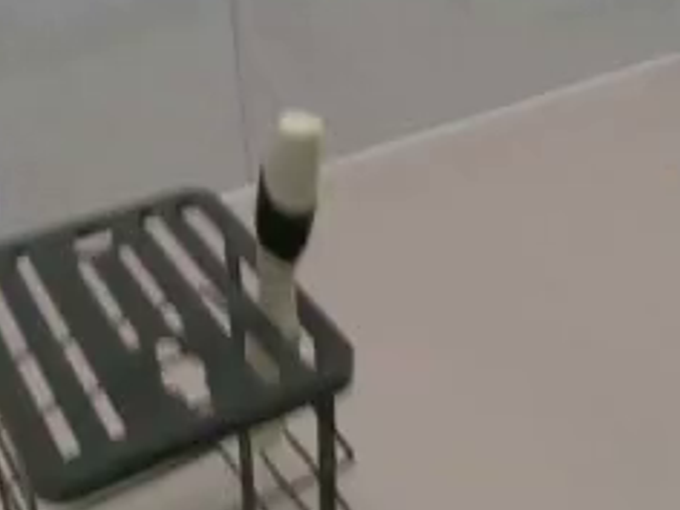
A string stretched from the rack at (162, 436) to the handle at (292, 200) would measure 8.1 cm.
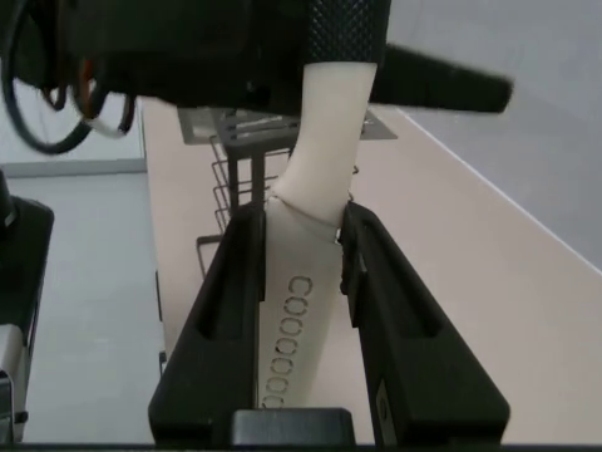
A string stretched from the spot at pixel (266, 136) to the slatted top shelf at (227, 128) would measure 3.2 cm.
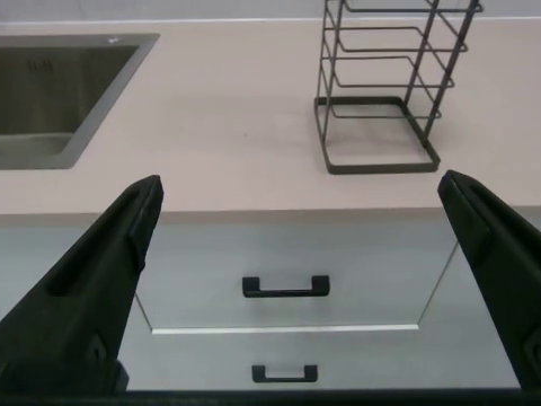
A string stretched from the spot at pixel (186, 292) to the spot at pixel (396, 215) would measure 24.9 cm.
